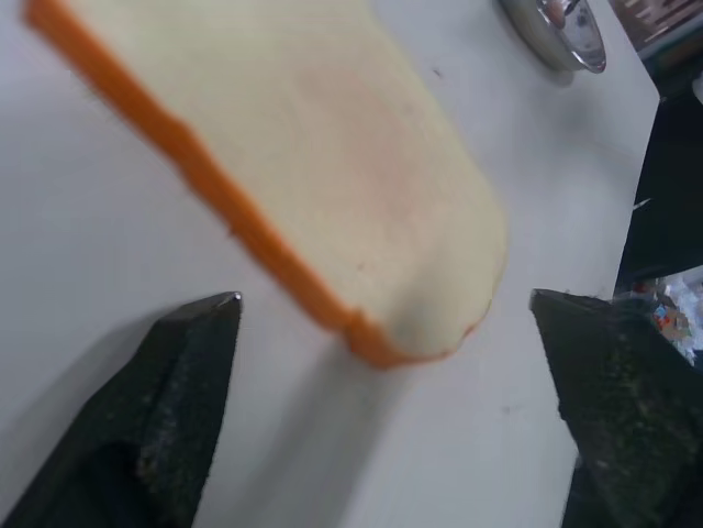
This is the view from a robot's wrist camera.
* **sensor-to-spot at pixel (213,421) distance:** 3.2 inches
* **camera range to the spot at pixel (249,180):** 4.1 inches
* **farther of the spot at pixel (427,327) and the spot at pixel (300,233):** the spot at pixel (427,327)
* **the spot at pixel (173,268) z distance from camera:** 3.8 inches
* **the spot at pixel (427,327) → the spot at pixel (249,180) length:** 2.7 inches
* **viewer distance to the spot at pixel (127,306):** 3.5 inches
